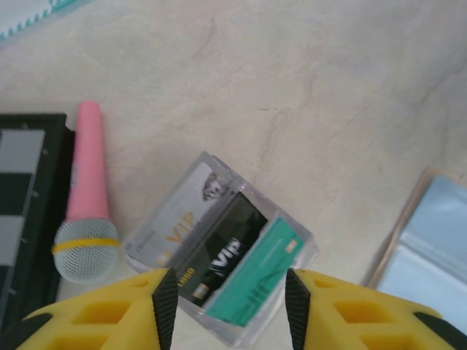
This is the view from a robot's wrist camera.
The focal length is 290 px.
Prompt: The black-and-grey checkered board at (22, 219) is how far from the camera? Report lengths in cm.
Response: 24.2 cm

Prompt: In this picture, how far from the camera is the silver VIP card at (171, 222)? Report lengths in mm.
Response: 213 mm

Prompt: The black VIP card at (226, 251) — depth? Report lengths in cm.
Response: 22.3 cm

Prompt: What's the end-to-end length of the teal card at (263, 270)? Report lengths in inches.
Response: 3.4 in

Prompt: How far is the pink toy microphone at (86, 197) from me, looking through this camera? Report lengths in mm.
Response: 251 mm

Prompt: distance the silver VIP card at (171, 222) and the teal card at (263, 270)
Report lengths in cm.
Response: 8.0 cm

